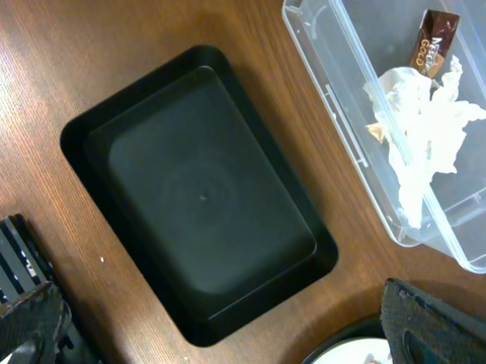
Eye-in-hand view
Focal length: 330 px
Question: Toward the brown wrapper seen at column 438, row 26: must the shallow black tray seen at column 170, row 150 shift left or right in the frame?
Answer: right

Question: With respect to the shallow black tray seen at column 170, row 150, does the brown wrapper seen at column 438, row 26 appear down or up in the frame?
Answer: up

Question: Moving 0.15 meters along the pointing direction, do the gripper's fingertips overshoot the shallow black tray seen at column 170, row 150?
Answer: no

